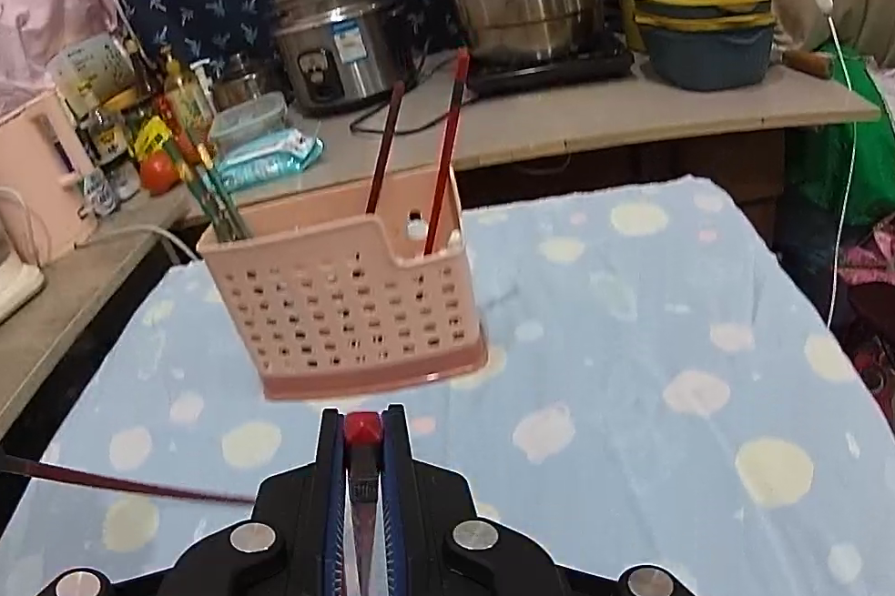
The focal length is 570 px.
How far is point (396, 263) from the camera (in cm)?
37.8
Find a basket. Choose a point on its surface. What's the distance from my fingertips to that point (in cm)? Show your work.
Where the fingertips would meet: pixel (370, 443), depth ≈ 12.9 cm
Basket: pixel (339, 306), depth ≈ 40.0 cm
Forward = object depth - fingertip depth = 40.0 - 12.9 = 27.1 cm
Right of the fingertips ≈ -2.0 cm
Down from the fingertips ≈ -2.3 cm
Straight-line distance = √(forward² + right² + down²) = √(27.1² + (-2.0)² + (-2.3)²) = 27.3 cm
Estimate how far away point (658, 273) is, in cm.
44.7
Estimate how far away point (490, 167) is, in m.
0.732
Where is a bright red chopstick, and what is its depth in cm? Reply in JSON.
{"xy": [460, 80], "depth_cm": 36.4}
